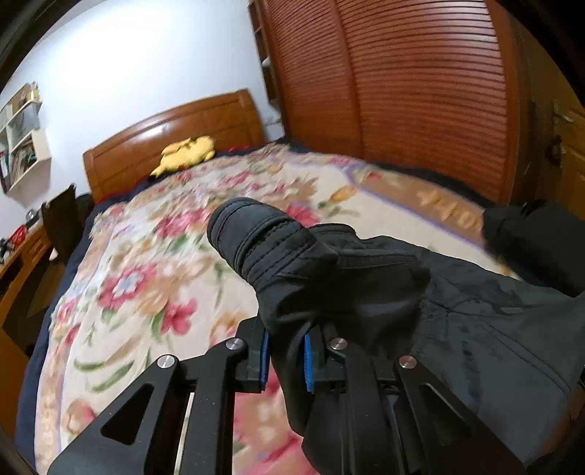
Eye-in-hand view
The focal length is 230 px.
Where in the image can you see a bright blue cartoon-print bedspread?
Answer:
not found
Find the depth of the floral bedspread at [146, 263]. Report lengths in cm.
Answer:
about 56.1 centimetres
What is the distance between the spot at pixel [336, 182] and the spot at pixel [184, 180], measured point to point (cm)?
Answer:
about 91.1 centimetres
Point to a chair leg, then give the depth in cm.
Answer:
not visible
